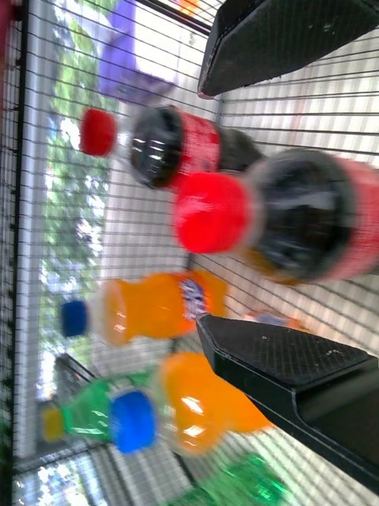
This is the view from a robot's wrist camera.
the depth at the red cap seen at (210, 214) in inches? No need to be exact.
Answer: 5
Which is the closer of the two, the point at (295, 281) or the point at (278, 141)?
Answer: point at (295, 281)
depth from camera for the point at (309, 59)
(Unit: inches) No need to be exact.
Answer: 3
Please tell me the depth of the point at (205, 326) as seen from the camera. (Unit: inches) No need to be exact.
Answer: 4
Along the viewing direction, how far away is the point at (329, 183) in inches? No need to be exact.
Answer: 5
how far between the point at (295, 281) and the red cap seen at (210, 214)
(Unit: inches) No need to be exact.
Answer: 2
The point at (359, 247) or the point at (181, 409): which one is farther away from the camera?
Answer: point at (181, 409)
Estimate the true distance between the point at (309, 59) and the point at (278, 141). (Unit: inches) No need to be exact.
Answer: 8
